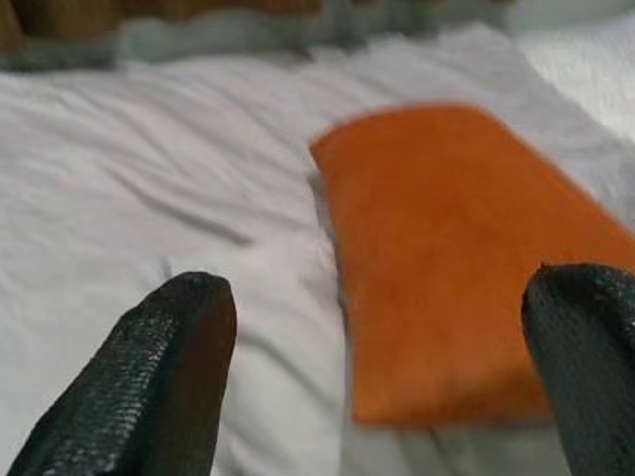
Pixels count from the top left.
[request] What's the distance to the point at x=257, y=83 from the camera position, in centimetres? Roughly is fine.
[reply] Approximately 103 centimetres
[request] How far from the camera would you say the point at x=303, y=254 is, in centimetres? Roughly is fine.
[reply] Approximately 52 centimetres
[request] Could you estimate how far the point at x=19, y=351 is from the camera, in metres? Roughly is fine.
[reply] Approximately 0.53 metres
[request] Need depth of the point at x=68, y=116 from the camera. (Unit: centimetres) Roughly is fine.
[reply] Approximately 93 centimetres
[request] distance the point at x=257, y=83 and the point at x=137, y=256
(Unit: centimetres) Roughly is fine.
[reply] Approximately 49 centimetres
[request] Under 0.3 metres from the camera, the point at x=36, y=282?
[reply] Nope
